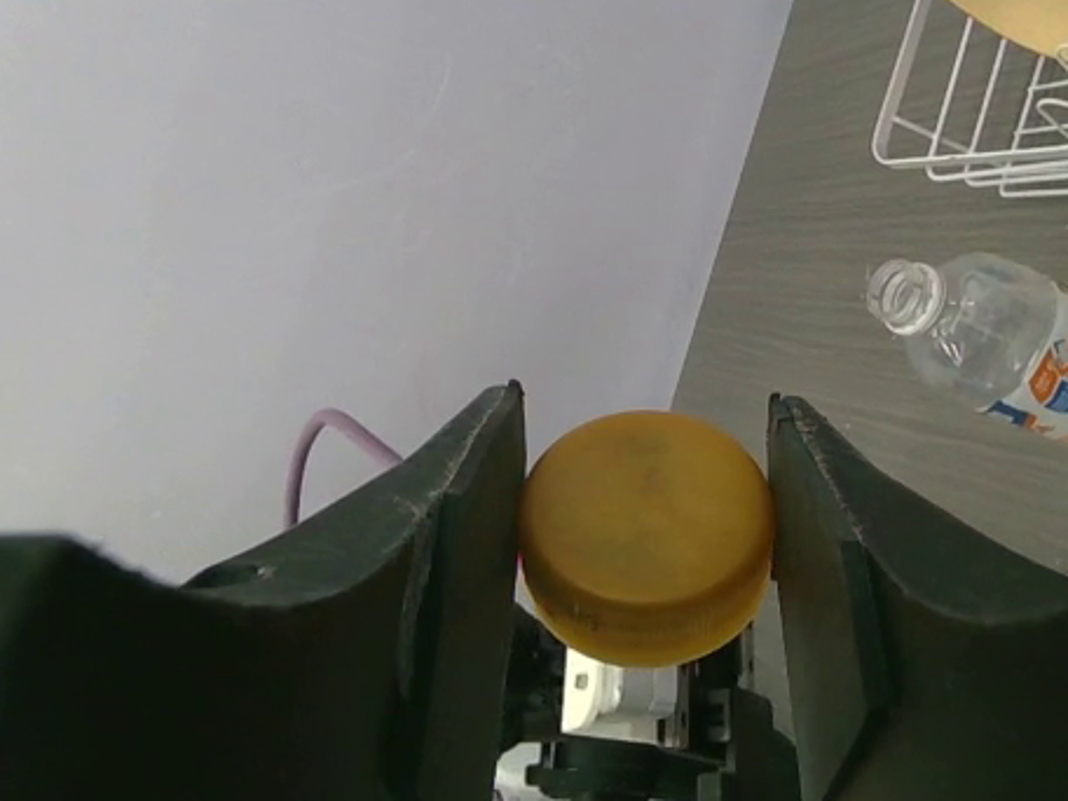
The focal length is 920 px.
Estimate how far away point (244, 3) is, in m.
0.781
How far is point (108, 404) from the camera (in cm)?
75.1
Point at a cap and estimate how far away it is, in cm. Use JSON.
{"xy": [647, 511], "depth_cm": 13.3}
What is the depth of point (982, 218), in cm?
61.6
